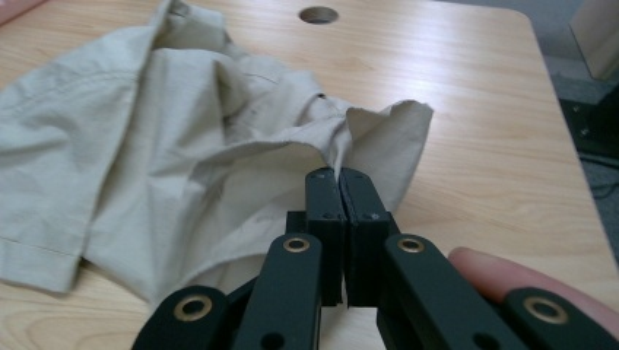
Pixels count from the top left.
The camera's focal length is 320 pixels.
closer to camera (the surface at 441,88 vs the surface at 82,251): The surface at 82,251.
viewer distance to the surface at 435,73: 31.3 centimeters.
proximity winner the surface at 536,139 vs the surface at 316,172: The surface at 316,172.
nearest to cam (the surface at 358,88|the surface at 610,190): The surface at 358,88.
